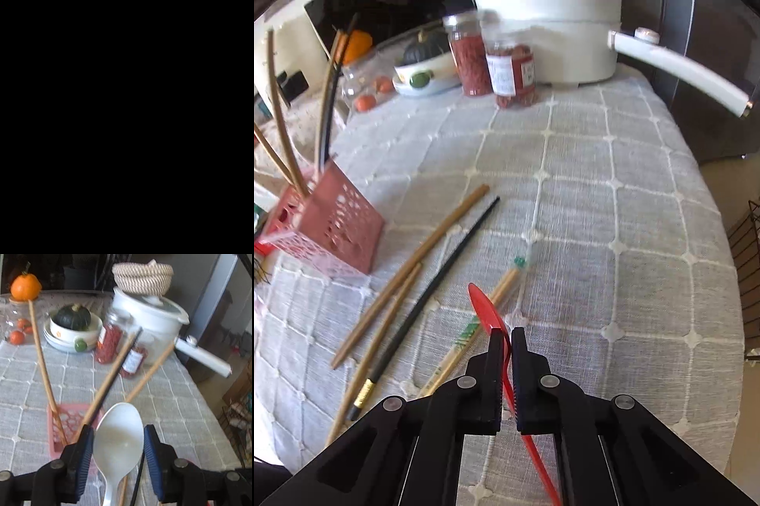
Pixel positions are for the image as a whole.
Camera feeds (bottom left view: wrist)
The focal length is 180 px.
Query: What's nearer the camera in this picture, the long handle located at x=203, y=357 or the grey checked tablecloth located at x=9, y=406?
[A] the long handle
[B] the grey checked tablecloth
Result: [B] the grey checked tablecloth
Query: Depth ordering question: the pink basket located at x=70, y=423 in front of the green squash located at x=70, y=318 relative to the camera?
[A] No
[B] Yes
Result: [B] Yes
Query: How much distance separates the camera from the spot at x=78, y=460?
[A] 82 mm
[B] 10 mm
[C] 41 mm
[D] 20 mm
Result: [A] 82 mm
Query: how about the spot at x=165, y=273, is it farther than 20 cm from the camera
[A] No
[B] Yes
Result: [B] Yes
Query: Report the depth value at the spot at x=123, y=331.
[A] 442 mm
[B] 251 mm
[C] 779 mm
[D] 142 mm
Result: [A] 442 mm
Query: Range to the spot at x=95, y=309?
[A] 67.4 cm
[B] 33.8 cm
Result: [A] 67.4 cm
